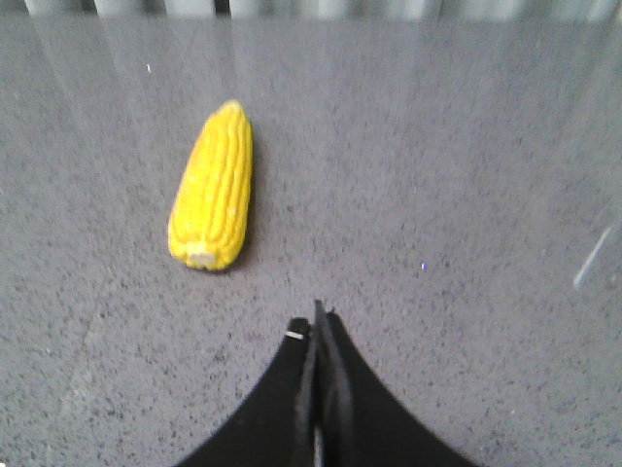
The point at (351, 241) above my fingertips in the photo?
yes
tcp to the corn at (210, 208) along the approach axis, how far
20.1 centimeters
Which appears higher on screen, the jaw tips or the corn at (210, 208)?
the corn at (210, 208)
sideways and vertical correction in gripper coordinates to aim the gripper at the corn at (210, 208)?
left 6.9 centimeters / down 3.2 centimeters
